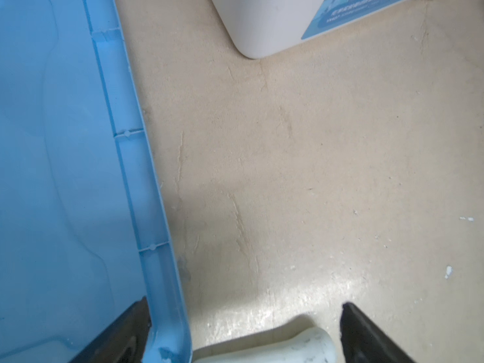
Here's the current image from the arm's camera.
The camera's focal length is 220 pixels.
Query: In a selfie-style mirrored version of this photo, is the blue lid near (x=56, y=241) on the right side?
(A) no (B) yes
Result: (B)
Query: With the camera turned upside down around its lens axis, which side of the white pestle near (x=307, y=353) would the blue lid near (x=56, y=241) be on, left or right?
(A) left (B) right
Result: (B)
